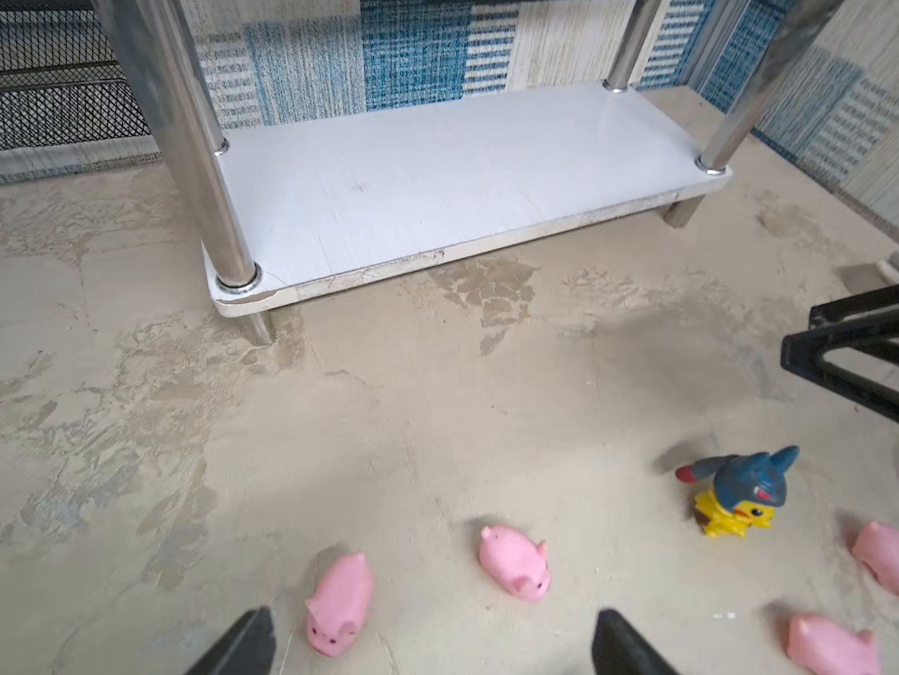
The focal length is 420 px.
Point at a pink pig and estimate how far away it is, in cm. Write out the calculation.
Pixel: (340, 601)
Edges: (316, 589), (366, 616)
Span in pixels = √((366 − 316)² + (616 − 589)²) = 57 px
Physical span ≈ 3.1 cm
Distance from the camera = focal length × physical span ÷ span in pixels = 420 × 3.1 ÷ 57 = 22.8 cm
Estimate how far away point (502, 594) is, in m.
0.260
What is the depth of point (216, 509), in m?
0.274
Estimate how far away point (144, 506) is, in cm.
27.2
